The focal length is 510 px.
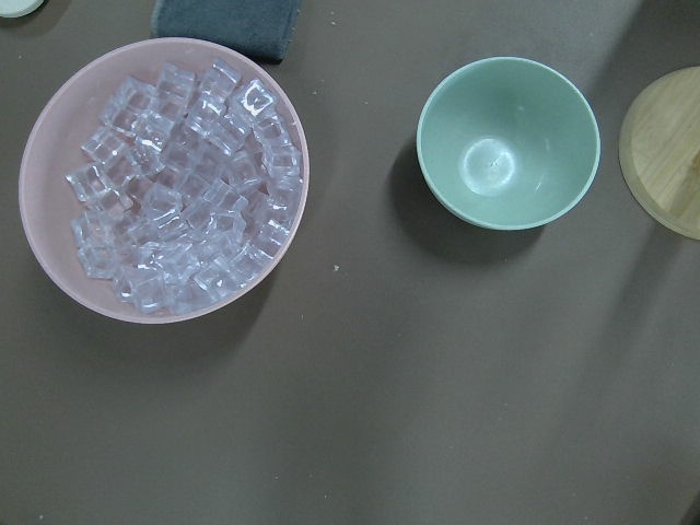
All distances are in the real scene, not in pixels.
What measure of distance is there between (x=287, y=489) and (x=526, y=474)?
0.19 m

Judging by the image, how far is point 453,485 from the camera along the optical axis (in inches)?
15.37

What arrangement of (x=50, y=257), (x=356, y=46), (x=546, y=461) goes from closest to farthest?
1. (x=50, y=257)
2. (x=546, y=461)
3. (x=356, y=46)

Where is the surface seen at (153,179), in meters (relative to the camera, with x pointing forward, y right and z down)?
(0.394, -0.154, -0.063)

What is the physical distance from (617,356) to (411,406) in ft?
0.55

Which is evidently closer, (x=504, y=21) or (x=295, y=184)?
(x=295, y=184)

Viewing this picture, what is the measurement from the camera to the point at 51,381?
415 millimetres

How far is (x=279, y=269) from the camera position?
1.387 feet

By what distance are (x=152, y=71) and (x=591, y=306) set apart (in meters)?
0.38

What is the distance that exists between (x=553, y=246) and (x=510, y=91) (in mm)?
130

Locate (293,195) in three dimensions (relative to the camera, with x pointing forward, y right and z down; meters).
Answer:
(0.342, -0.039, -0.044)

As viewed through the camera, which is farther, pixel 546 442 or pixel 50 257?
pixel 546 442

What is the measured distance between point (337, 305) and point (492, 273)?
0.13 m

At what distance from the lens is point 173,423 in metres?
0.41

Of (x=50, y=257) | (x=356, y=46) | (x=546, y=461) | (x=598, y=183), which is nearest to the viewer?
(x=50, y=257)

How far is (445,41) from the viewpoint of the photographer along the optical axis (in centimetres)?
44.8

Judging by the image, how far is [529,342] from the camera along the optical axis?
1.327 feet

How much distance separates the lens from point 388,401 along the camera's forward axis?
0.40 m

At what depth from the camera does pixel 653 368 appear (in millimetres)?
398

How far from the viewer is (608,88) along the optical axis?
435 mm

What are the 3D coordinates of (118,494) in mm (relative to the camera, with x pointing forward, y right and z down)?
(399, -184, 185)

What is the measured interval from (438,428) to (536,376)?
0.09 metres
